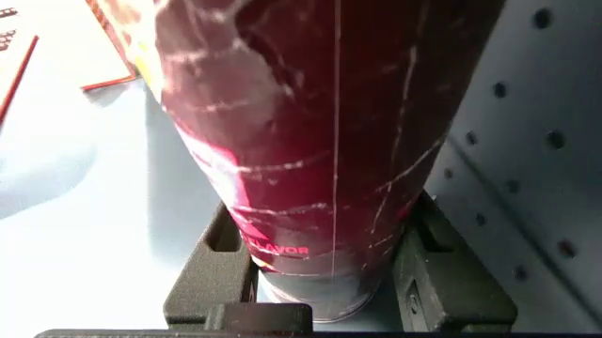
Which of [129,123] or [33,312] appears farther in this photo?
[129,123]

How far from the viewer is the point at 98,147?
0.240 metres

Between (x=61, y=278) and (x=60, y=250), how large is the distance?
19 millimetres

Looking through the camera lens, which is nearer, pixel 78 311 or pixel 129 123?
pixel 78 311

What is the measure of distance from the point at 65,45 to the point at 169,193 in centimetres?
15.1

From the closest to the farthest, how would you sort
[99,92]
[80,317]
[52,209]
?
1. [80,317]
2. [52,209]
3. [99,92]

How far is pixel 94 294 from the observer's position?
17.5 cm

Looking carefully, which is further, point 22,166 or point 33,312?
point 22,166

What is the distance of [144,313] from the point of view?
0.167m

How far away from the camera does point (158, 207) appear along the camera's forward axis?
20.5 centimetres

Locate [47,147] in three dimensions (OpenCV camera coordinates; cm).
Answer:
(-19.9, -1.5, 24.3)

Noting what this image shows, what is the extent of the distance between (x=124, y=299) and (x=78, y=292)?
0.096 feet

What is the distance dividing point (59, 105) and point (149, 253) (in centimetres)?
18.2

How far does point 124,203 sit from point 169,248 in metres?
0.052

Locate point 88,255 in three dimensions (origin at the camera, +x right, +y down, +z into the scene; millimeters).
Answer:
(-129, 55, 189)

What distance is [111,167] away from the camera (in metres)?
0.228

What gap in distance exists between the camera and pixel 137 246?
0.625 feet

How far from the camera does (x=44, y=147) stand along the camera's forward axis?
9.58 inches

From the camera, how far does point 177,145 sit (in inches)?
9.27

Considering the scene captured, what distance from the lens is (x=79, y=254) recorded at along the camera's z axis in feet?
0.622

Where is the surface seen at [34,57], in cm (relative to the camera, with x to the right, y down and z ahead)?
(-27.6, -11.4, 32.0)

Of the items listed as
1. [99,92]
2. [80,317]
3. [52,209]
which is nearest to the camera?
[80,317]

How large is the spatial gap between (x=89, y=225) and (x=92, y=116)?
0.108m
